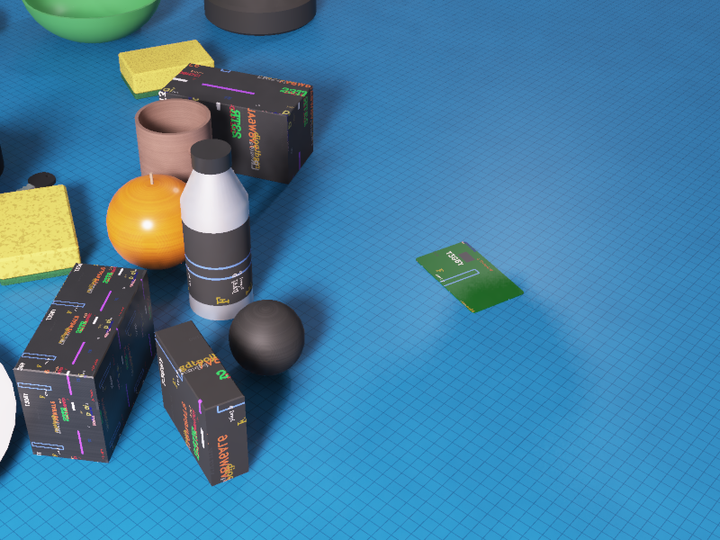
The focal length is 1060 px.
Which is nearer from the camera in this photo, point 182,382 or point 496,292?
point 182,382

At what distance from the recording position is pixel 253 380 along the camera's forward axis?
796mm

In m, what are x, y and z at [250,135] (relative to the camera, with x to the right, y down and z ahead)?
(-0.102, -0.126, 0.994)

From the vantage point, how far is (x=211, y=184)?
0.785 metres

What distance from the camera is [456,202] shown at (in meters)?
0.995

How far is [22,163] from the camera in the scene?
1033 millimetres

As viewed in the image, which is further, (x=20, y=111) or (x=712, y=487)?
(x=20, y=111)

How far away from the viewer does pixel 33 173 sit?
1019 millimetres

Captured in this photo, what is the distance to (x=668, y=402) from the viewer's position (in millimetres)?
787

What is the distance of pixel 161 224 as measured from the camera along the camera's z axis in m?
0.854

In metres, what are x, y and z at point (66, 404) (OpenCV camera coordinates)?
(-0.193, 0.088, 0.696)

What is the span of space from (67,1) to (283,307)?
0.697 meters

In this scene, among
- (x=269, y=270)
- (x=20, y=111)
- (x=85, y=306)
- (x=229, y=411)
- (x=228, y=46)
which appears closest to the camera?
(x=229, y=411)

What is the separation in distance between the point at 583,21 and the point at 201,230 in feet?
2.372

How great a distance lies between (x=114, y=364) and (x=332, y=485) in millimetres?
168

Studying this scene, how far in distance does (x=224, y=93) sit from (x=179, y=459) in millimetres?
401

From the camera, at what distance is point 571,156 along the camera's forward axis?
1.067 m
